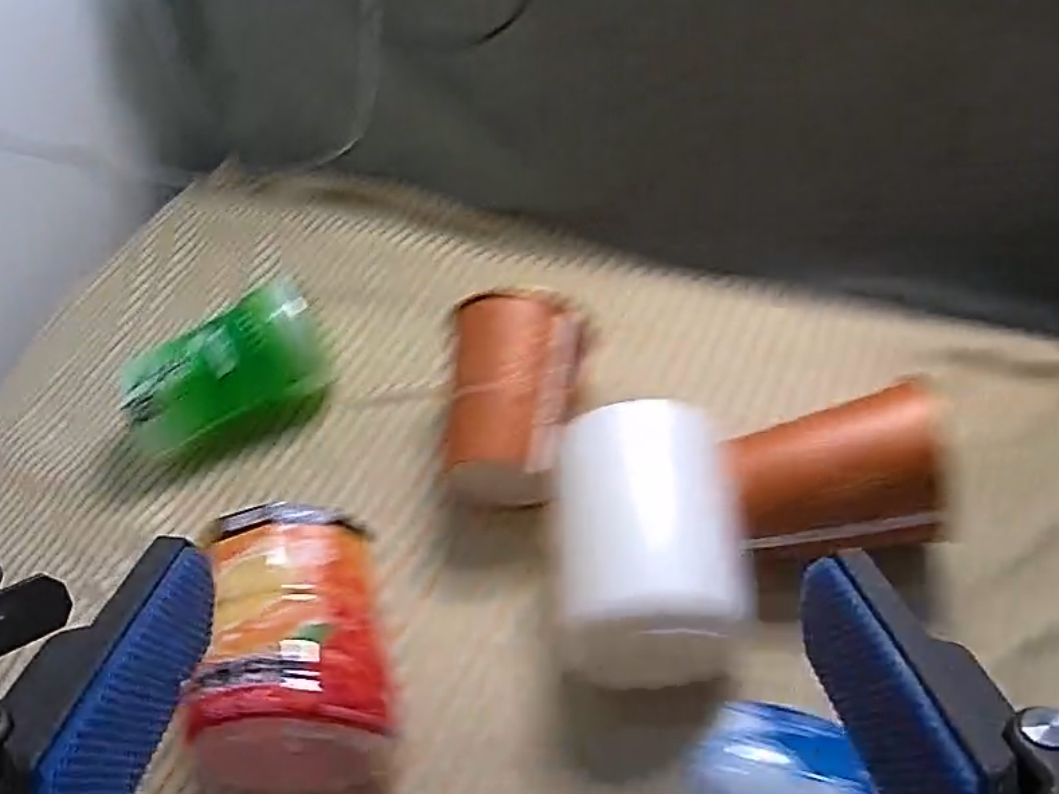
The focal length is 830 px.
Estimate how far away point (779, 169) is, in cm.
45.9
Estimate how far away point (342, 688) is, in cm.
24.3
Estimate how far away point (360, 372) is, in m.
0.465
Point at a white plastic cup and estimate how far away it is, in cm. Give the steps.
Position in the image: (648, 538)
Opposite edges: (556, 550), (741, 538)
Size in the image = sqrt((741 - 556)^2 + (550 - 538)^2) = 185 px
Physical size: about 6.7 cm
Distance = focal length * physical size / size in the image = 830 * 6.7 / 185 = 30.1 cm
